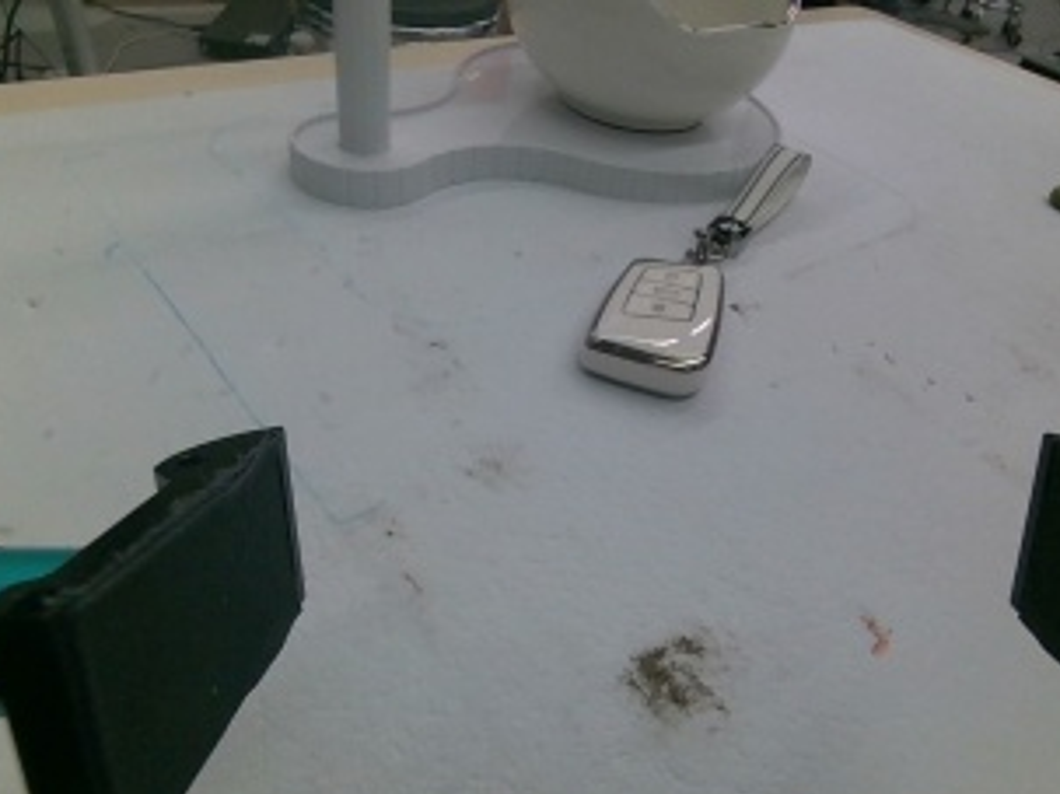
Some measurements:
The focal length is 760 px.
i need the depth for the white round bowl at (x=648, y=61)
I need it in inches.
12in.
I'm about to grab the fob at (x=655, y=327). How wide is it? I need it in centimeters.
4cm.
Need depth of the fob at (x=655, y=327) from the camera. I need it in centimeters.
24cm.
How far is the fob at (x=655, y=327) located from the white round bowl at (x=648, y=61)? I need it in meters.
0.14m.
